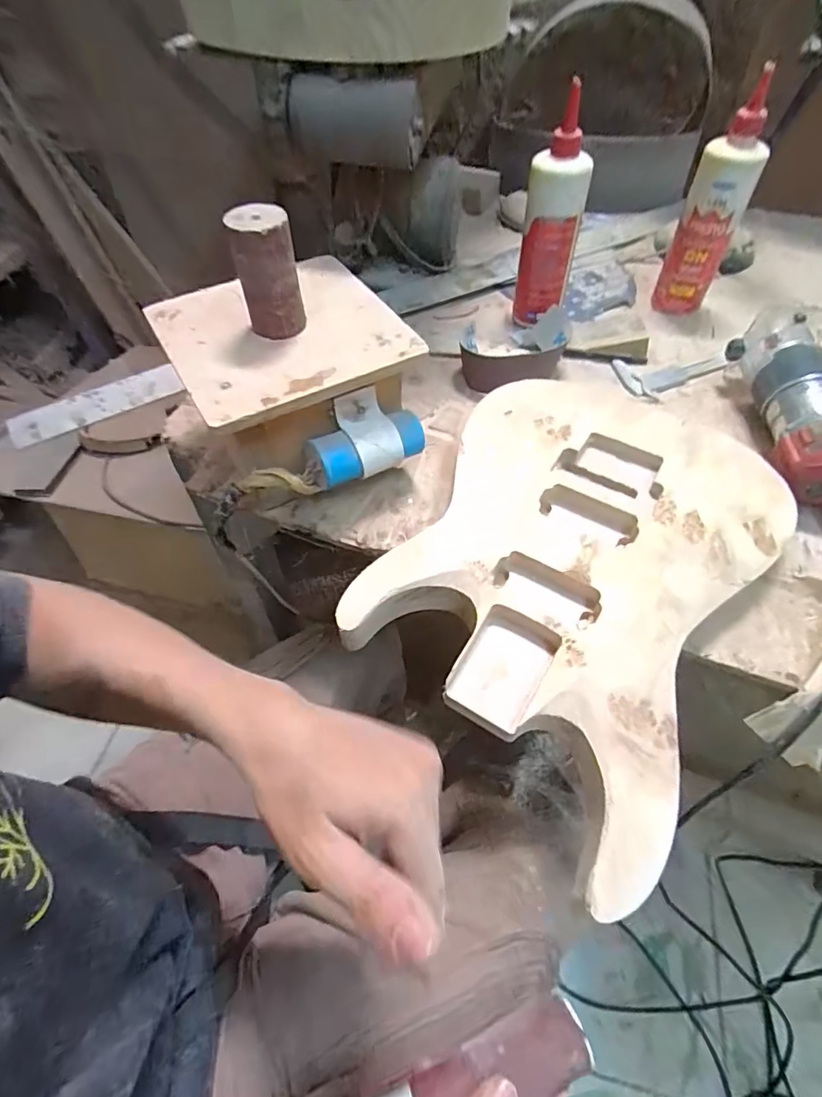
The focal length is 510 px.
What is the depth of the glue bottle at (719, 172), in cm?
61.6
